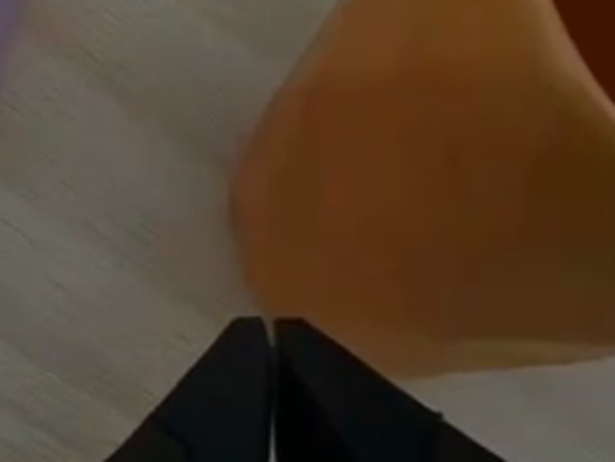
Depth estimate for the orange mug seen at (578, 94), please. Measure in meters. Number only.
0.088
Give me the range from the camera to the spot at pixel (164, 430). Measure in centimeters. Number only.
7.1
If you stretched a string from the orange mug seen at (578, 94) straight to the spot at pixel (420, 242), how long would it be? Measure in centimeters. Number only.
3.8
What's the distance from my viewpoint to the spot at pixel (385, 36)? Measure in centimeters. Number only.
11.7
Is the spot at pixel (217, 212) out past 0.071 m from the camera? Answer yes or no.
yes
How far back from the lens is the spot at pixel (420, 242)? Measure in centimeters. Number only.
12.1
